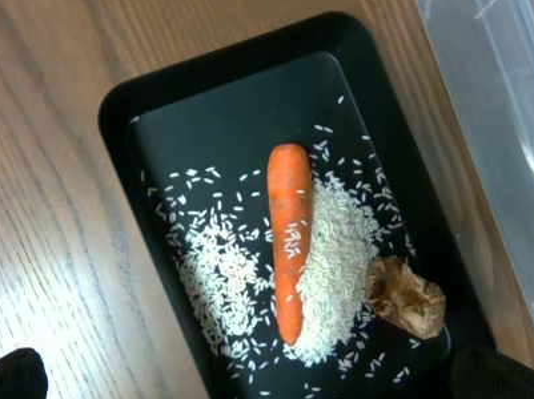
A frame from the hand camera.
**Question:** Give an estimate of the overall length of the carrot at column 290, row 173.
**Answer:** approximately 13.7 cm

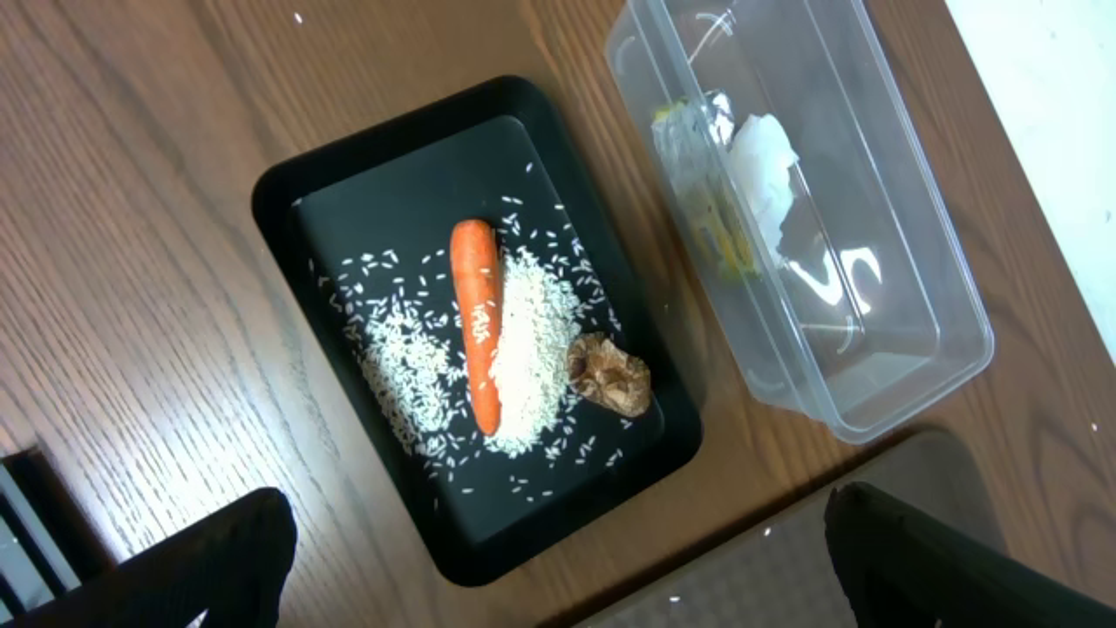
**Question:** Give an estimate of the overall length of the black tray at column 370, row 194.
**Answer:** approximately 28.5 cm

